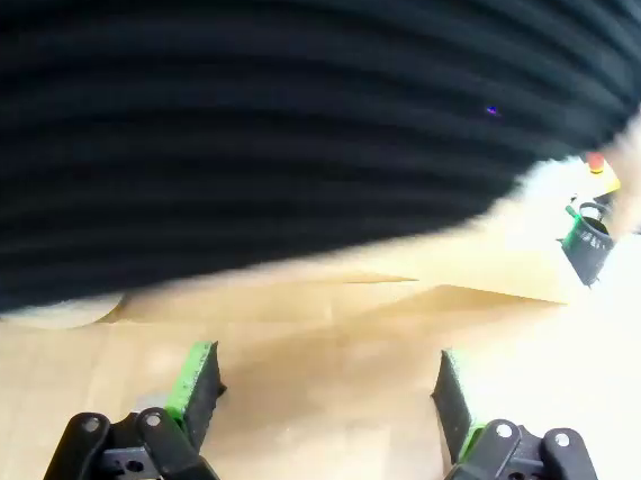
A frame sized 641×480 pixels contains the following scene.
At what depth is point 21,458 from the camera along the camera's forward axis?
18.9cm

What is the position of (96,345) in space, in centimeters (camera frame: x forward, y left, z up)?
(26.9, 16.9, -7.9)

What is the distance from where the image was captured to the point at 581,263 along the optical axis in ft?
1.748

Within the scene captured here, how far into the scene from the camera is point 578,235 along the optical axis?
1.733 feet

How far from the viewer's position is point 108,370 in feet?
0.830

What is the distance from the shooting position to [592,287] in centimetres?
53.5

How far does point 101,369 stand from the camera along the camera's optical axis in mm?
253

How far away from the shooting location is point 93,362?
0.845ft

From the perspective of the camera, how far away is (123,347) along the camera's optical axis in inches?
10.60

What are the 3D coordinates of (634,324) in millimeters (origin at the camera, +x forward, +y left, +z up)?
(477, -477, -121)

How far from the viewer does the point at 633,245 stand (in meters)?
0.625
